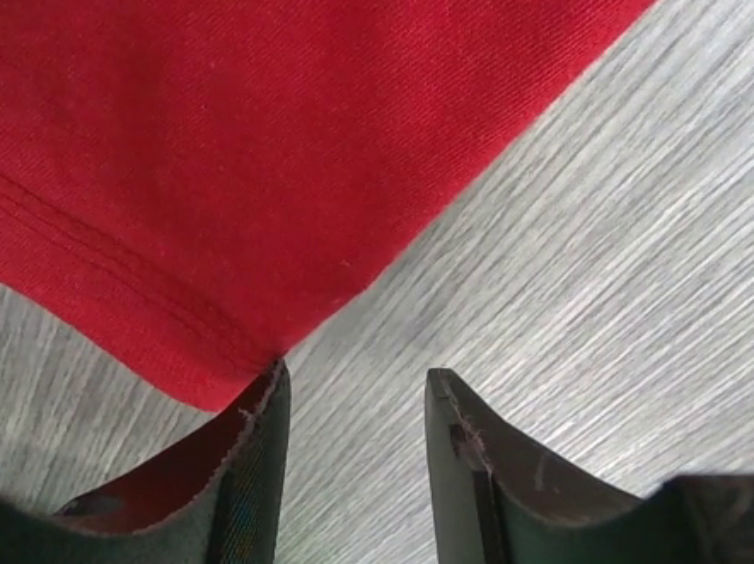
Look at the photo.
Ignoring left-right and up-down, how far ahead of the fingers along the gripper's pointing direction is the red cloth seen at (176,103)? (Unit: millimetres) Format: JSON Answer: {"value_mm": 17}
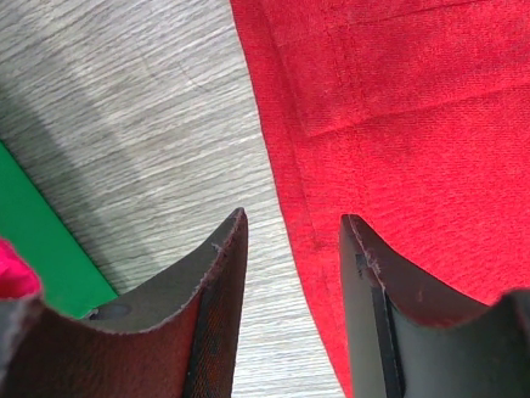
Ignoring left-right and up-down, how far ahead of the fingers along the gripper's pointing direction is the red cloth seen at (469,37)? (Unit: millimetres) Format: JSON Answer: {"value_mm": 42}
